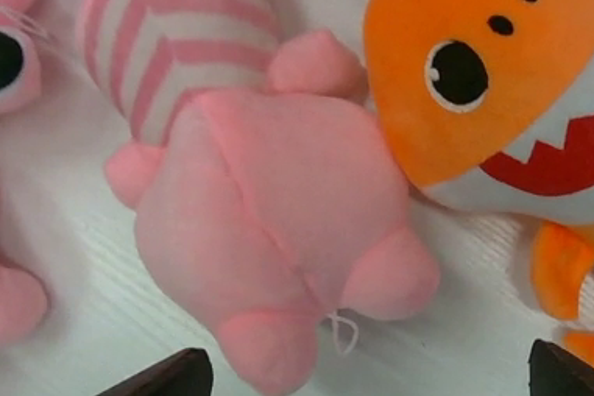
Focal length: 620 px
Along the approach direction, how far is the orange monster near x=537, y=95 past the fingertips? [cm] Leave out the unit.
8.6
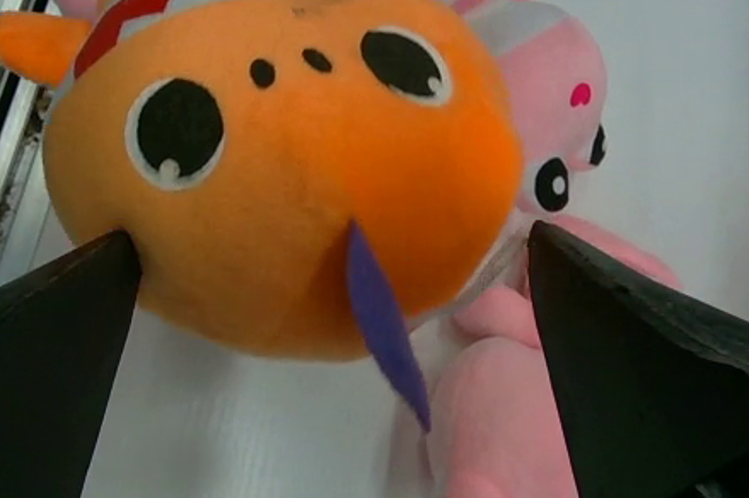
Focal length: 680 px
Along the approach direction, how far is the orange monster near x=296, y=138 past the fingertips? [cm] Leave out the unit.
0.9
